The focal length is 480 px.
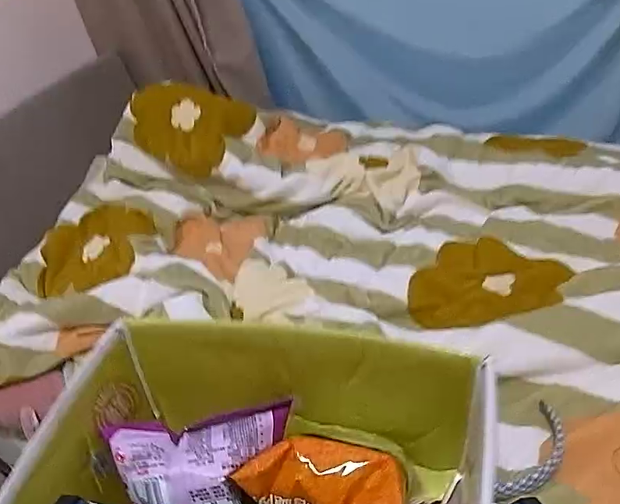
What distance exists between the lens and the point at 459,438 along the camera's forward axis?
260mm

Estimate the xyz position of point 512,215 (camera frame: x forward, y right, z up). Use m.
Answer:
(0.845, 0.378, 0.083)

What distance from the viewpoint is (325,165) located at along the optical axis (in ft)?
3.298

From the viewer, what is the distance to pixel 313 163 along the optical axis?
1.013 meters

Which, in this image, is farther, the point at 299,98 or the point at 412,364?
the point at 299,98

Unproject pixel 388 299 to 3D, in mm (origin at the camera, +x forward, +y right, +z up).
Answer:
(726, 121, -72)

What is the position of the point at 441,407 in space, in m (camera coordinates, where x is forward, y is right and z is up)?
(0.257, 0.077, -0.087)

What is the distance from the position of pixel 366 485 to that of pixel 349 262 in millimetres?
620

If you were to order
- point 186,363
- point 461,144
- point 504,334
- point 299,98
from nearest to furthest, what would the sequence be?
point 186,363, point 504,334, point 461,144, point 299,98

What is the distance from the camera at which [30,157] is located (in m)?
1.107

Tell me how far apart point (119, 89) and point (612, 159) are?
1389 mm

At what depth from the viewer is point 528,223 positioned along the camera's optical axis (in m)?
0.816

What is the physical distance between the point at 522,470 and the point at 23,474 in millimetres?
486

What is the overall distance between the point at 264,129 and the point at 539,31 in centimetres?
82.1

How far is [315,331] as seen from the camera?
0.276m

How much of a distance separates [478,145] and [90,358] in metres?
0.948

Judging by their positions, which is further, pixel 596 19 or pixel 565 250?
pixel 596 19

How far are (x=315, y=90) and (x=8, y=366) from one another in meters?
1.207

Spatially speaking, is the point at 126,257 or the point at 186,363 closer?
the point at 186,363

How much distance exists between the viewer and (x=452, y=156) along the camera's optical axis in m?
1.004

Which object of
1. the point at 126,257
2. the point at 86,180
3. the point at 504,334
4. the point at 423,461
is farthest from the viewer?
the point at 86,180

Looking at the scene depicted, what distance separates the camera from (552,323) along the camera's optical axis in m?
0.590

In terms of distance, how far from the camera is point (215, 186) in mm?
1068
